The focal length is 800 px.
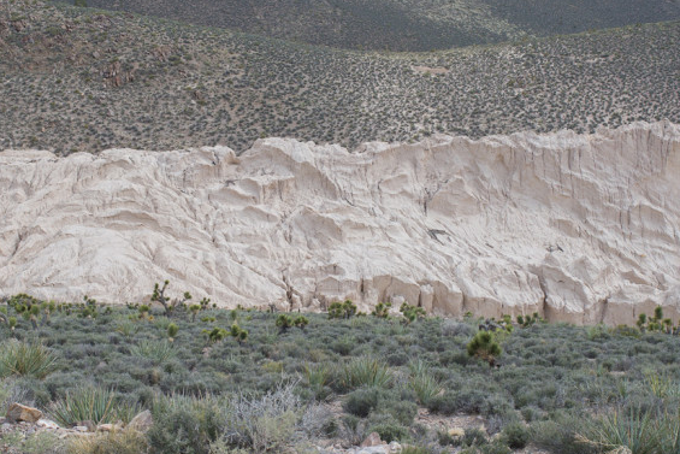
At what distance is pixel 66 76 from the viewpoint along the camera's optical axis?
3965 centimetres

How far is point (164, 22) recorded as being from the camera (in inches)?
1885

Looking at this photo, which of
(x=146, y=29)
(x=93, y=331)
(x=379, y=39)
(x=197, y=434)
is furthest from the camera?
(x=379, y=39)

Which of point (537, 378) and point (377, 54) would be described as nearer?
point (537, 378)

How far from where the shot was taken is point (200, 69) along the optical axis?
4167 cm

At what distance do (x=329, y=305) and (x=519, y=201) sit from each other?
8.24m

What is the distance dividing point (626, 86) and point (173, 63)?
22.7m

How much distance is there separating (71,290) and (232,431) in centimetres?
1227

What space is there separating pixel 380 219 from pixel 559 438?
15.8m

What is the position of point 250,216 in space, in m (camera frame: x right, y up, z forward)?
(-2.66, 0.33, 23.92)

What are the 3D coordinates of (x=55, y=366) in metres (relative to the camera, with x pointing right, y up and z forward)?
(-4.21, -2.07, 11.87)

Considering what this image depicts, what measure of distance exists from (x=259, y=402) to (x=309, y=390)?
6.33 feet

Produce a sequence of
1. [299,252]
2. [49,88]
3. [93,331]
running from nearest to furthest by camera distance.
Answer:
1. [93,331]
2. [299,252]
3. [49,88]

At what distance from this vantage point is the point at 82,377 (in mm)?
11110

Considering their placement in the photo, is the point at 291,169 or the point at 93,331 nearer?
the point at 93,331

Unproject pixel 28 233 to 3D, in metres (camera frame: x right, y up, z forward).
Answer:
(-8.59, -0.16, 22.02)

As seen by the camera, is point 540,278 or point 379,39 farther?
point 379,39

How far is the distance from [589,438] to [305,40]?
65551mm

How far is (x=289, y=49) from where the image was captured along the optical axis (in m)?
44.9

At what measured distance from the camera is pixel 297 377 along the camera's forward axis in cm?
1146

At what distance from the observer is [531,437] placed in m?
9.13

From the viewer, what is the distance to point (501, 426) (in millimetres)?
9704

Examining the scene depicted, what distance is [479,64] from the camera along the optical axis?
41755 mm
